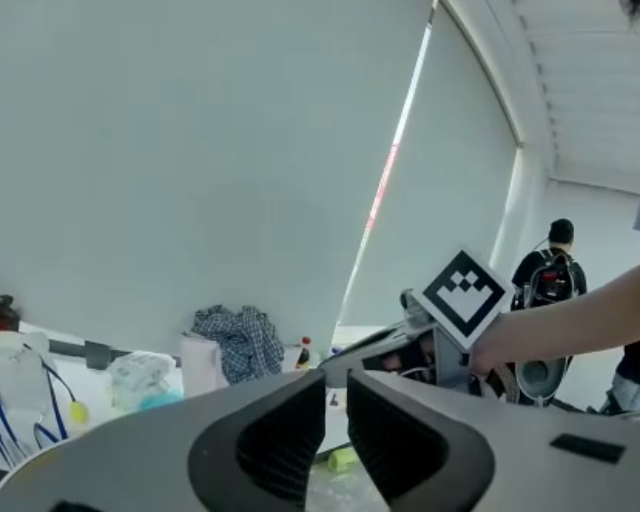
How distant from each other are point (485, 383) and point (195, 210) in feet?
2.26

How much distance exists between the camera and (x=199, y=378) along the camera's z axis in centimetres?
57.4

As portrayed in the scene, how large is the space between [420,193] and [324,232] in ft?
1.89

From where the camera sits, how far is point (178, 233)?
22.76 inches

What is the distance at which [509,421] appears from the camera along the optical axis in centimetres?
4.8

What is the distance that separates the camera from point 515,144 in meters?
1.75

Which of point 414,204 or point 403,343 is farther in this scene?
point 414,204

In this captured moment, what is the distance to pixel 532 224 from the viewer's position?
6.256 ft

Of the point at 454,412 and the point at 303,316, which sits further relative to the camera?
the point at 303,316

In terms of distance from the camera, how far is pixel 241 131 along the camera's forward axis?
0.60 m

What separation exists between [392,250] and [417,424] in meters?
1.03

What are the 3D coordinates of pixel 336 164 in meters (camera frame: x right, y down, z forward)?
(0.057, -0.320, 0.776)

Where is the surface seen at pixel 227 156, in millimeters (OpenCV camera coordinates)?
(-257, -273, 595)

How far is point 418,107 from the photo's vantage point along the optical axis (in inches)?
36.30

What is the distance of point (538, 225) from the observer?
7.287ft

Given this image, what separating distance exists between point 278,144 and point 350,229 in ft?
1.31

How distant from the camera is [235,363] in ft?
1.93

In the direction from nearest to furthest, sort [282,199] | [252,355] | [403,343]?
[403,343]
[252,355]
[282,199]

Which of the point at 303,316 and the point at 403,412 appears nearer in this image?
the point at 403,412

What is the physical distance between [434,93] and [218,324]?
1376 millimetres

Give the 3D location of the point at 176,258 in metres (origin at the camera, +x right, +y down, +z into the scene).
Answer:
(-0.393, 0.007, 0.589)

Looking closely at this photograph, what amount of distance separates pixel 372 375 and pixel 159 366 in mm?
738

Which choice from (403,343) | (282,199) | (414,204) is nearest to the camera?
(403,343)
